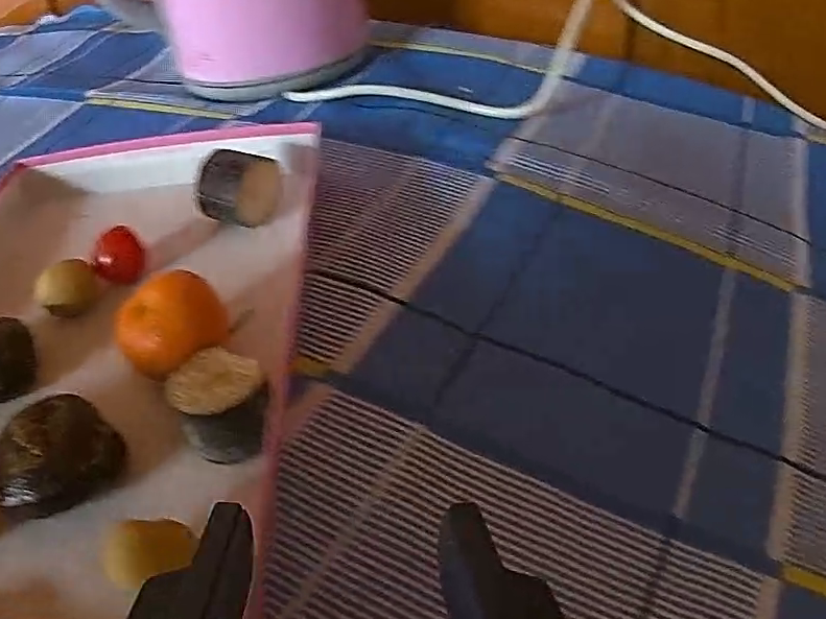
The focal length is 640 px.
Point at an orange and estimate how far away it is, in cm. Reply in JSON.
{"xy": [175, 314], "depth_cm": 21.9}
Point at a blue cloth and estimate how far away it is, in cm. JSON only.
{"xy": [732, 385], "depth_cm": 22.7}
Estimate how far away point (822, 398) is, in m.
0.217
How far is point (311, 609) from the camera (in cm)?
17.8
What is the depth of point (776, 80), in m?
0.382
